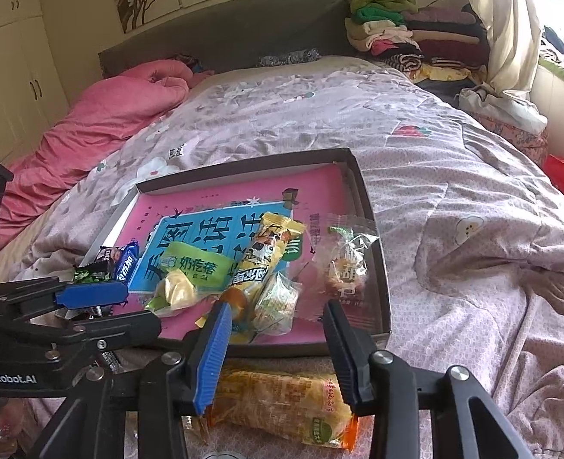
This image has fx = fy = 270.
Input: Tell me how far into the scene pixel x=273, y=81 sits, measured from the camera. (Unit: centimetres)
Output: 83.0 cm from the camera.
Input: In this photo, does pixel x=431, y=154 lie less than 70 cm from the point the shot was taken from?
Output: yep
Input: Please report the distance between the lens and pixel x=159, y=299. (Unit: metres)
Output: 0.184 m.
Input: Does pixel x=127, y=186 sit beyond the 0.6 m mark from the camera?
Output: nope
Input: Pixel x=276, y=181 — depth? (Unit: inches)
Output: 12.5 in or so.
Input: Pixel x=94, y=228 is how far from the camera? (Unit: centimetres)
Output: Around 30.4 cm.
